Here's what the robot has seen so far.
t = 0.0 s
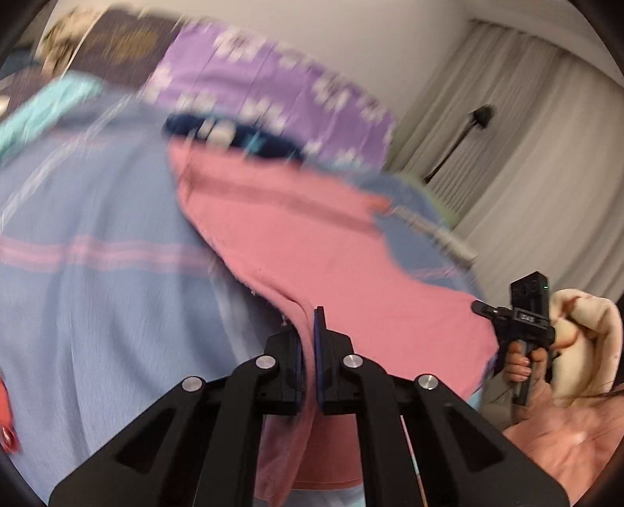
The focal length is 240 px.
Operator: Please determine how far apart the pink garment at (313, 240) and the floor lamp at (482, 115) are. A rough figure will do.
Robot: roughly 139 cm
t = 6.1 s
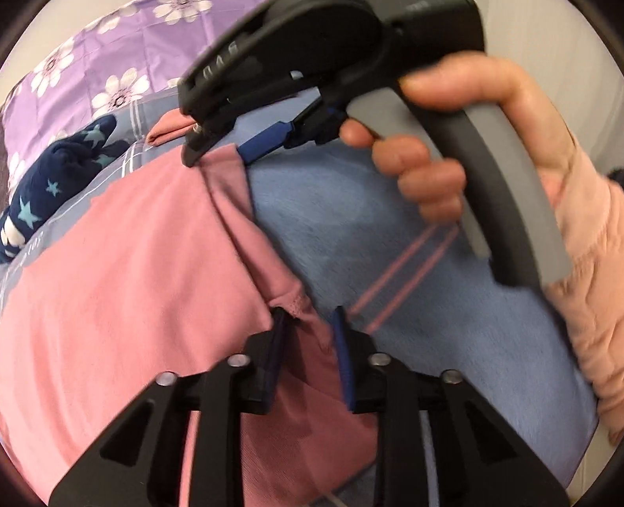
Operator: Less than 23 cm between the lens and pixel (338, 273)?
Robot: yep
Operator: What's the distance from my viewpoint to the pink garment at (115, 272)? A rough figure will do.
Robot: roughly 13 cm
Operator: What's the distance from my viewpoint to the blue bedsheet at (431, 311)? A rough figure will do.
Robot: roughly 12 cm
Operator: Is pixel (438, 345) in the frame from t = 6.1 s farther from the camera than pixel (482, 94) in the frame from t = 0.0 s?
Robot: nope
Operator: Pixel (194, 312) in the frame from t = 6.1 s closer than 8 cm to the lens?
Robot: nope
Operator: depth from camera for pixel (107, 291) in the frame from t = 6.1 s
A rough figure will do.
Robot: roughly 12 cm
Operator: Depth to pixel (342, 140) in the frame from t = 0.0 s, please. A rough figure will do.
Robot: roughly 128 cm
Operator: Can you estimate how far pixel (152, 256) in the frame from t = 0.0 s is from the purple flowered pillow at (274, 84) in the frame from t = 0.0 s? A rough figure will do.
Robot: roughly 114 cm
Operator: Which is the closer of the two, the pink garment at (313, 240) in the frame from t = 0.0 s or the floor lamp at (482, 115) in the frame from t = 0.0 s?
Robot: the pink garment
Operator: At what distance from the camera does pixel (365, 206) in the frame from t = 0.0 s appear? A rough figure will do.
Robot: roughly 59 cm
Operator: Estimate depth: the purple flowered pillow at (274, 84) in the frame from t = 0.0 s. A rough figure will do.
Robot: roughly 97 cm
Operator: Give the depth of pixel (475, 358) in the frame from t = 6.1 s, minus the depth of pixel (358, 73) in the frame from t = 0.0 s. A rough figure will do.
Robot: -113 cm
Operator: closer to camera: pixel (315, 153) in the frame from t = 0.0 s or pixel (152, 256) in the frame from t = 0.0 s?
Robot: pixel (152, 256) in the frame from t = 0.0 s
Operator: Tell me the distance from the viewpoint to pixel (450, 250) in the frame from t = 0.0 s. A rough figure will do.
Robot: roughly 65 cm
